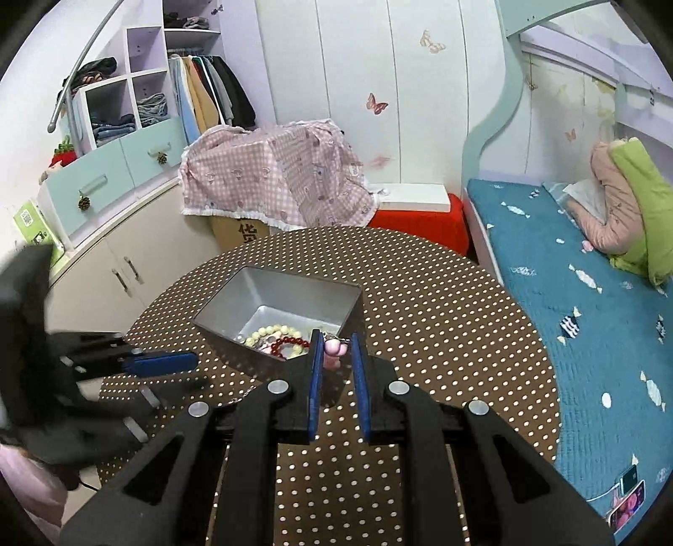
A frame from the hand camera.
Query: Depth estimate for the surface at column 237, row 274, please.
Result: 27.1 centimetres.
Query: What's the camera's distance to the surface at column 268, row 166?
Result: 83.6 centimetres.
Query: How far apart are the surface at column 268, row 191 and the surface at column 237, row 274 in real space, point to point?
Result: 69.1 centimetres.
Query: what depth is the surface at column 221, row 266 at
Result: 41.7 centimetres.
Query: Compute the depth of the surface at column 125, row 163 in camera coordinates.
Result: 71.2 centimetres.
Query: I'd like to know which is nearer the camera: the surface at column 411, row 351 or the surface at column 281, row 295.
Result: The surface at column 411, row 351.
